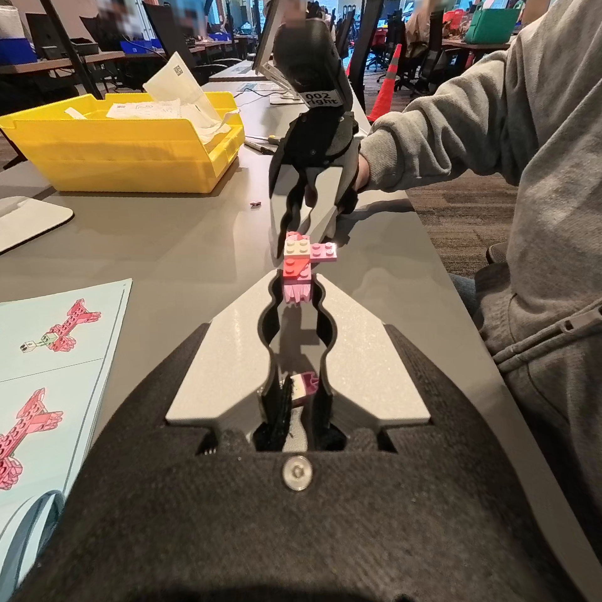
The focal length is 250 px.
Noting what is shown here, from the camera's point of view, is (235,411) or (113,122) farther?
(113,122)

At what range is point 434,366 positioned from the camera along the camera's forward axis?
0.257 feet

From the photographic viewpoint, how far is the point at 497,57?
0.28 meters

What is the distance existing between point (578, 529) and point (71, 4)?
8111 millimetres

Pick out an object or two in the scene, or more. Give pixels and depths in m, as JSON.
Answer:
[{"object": "grey table", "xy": [163, 234], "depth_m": 0.326}, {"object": "pink lego model", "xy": [297, 265], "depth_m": 0.148}]

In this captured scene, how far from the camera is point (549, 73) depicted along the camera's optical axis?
226mm

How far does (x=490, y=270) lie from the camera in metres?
0.28

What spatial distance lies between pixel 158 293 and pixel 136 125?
251 mm

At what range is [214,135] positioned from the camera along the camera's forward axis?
1.399 feet

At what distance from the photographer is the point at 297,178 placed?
26.4 centimetres

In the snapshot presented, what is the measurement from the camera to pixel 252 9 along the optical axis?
468.8cm

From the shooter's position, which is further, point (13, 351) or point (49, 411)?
point (13, 351)

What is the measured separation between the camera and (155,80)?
1.431ft

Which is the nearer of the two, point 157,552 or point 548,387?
point 157,552

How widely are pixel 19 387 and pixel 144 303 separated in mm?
101

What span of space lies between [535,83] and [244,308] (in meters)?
0.35

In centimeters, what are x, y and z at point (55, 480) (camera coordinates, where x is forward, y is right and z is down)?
(14.5, -14.1, 10.3)

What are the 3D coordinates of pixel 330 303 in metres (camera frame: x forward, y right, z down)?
(0.107, 0.013, 0.001)
